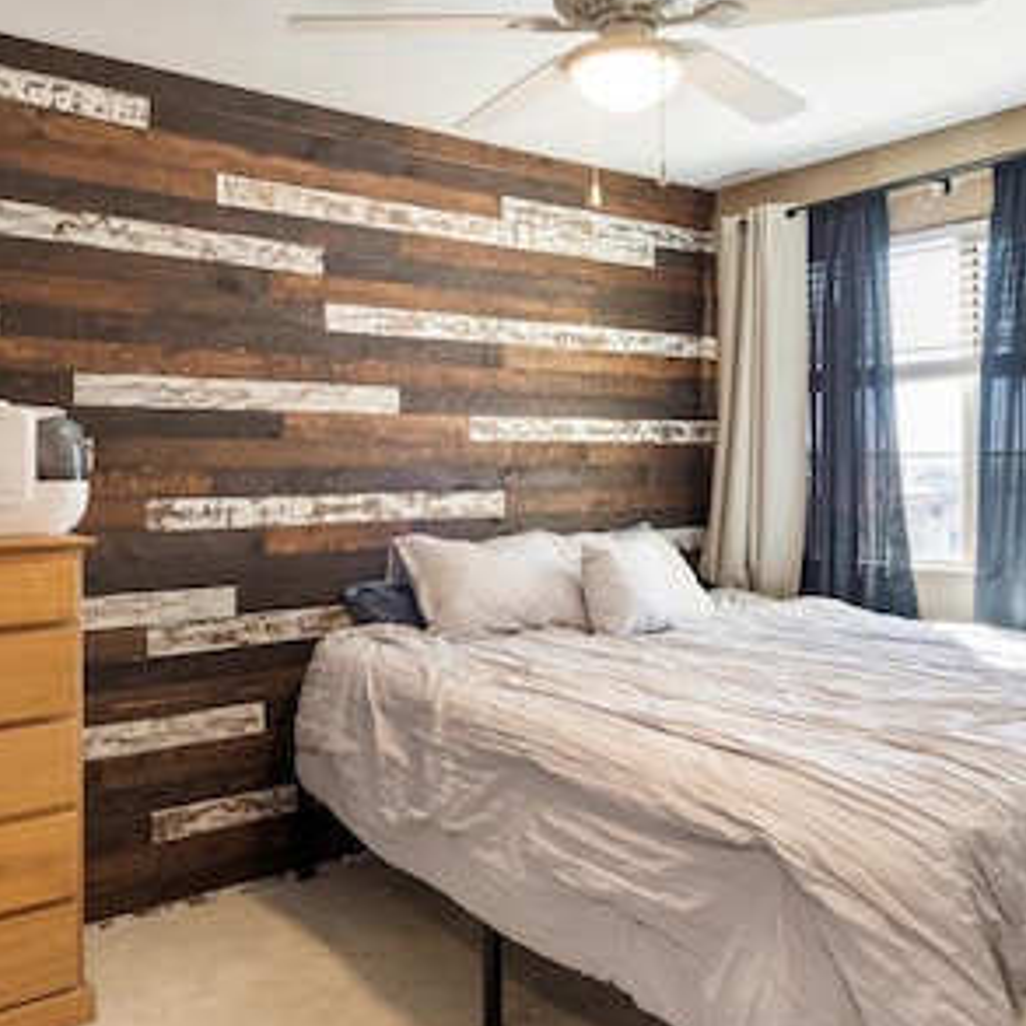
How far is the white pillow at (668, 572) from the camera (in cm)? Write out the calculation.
Edge pixels: (641, 527), (696, 617)
Physical size ≈ 35.8 cm
Size in the image = √((696 - 641)² + (617 - 527)²) = 105 px
Focal length ≈ 990 px
Depth = focal length × physical size / size in the image = 990 × 35.8 / 105 = 337.5 cm
